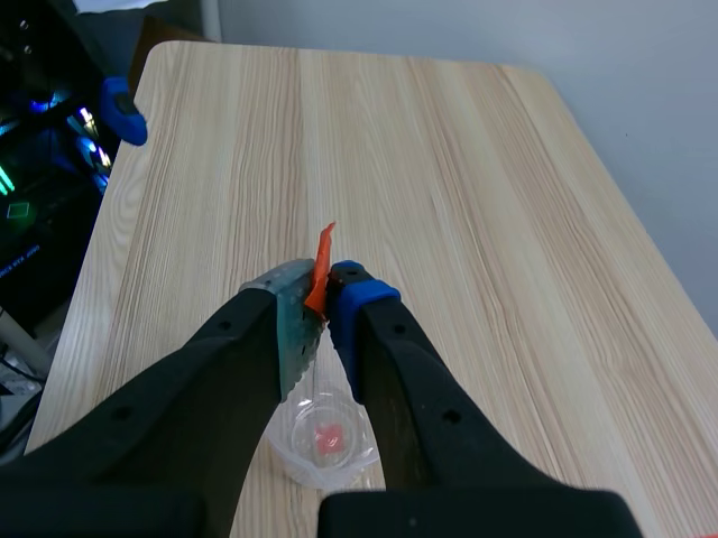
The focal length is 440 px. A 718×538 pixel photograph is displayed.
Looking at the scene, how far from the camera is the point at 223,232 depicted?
1.399 feet

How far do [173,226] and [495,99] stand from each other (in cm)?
47.2

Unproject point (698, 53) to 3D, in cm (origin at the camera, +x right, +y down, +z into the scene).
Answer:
(45.0, -28.9, 58.7)

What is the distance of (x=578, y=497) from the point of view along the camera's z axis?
0.045m

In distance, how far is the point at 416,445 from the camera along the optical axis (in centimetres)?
6.2

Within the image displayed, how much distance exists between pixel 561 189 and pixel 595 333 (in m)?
0.198

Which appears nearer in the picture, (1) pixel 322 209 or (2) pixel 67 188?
(1) pixel 322 209

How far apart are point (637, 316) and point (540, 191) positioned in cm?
17.9

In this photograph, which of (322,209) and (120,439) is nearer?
(120,439)

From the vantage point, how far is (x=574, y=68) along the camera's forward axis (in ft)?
2.189

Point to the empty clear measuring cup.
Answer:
[327, 438]

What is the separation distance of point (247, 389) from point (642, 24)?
29.09 inches

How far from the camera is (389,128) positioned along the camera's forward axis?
1.830 ft

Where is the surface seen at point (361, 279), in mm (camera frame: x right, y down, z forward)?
(-1, 3, 112)

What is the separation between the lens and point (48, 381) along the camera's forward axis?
322mm

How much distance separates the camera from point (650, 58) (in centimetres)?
61.4

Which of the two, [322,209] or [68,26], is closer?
[68,26]

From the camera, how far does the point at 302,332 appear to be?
0.378ft
